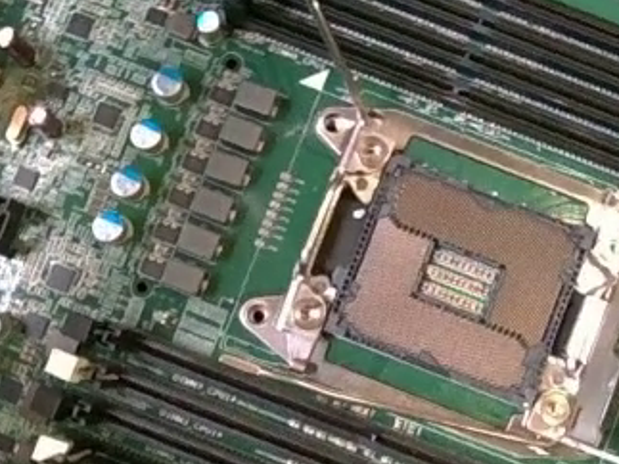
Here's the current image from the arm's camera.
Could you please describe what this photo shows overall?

The photo is a close view of a green circuit board with an empty processor socket held in a metal frame. Long dark memory slots run along two sides of the socket. To the left are a row of grey block-shaped components, several round capacitors with blue and white tops, and many smaller parts.

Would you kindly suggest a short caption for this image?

Empty CPU socket on a green motherboard

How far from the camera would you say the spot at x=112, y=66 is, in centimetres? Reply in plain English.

21.6 centimeters, roughly.

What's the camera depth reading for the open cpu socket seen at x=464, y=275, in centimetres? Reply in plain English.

About 20.8 centimeters.

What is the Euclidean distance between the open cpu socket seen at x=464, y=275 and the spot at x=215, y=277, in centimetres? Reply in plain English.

Straight line: 6.8 centimeters.

